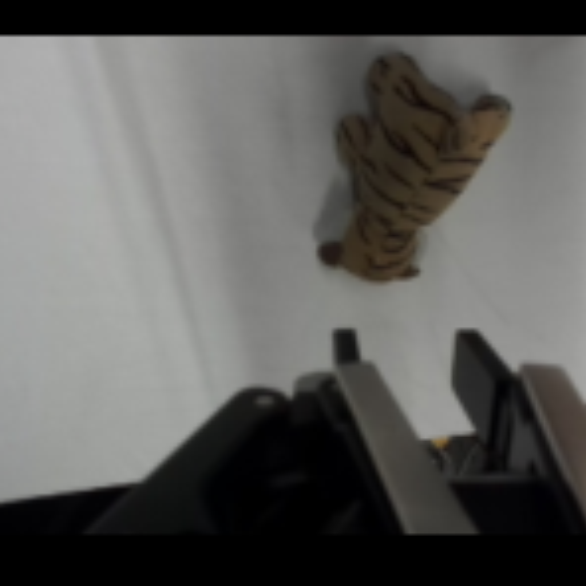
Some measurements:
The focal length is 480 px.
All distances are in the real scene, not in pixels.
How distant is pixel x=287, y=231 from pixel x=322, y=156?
6.0 centimetres
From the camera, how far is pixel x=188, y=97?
32.6 centimetres
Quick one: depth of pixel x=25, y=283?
37.9 centimetres
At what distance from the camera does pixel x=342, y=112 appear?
32.3 centimetres
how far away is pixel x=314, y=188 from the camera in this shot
34.2 centimetres
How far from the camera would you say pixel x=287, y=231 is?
35.4 centimetres
